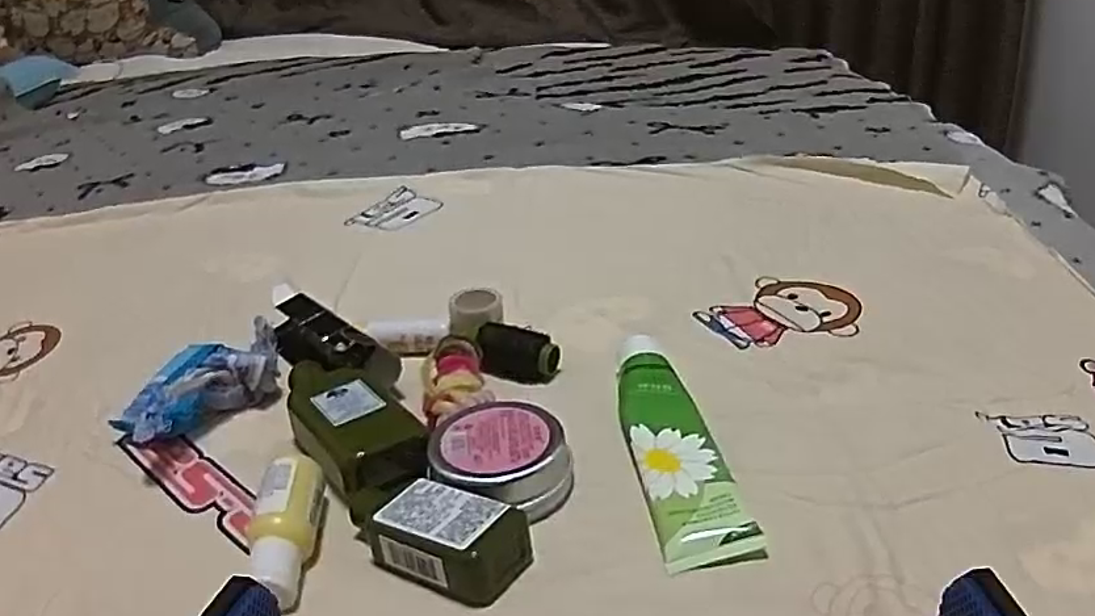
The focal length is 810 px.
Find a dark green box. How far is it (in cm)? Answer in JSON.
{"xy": [450, 529], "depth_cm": 31.5}
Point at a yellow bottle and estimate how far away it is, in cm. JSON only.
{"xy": [286, 516], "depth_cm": 32.5}
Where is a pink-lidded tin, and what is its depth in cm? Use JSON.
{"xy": [503, 457], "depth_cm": 36.0}
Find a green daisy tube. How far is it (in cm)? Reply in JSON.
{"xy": [687, 464], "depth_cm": 37.9}
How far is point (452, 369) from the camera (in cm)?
43.2
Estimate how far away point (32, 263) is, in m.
0.614
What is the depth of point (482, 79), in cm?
112.0
